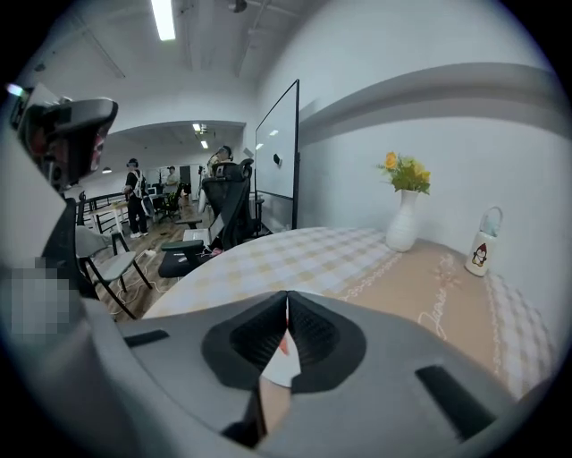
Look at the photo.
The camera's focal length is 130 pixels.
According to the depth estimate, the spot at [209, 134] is 150.9 inches from the camera.
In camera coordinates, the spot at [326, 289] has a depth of 9.9 inches.
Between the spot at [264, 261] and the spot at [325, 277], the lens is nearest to the spot at [325, 277].
